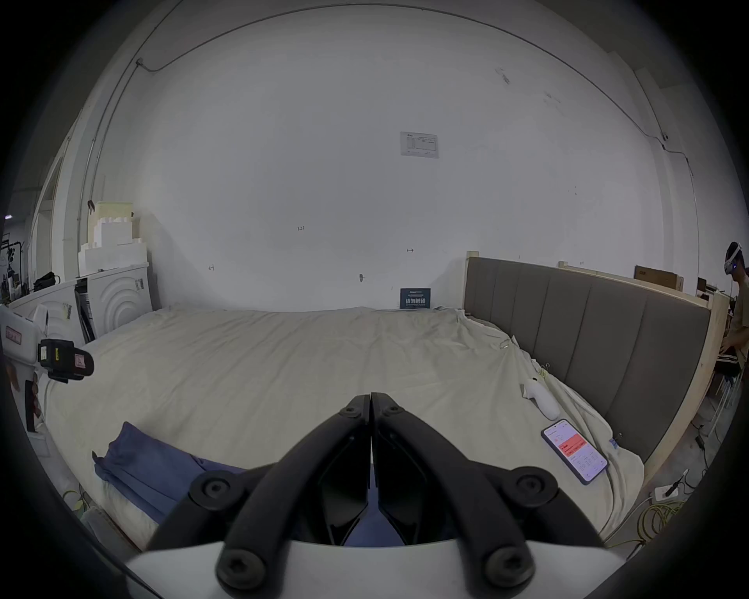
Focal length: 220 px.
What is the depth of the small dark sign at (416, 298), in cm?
128.3
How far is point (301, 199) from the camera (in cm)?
111.3
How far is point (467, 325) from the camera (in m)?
0.866
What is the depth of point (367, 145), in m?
1.051
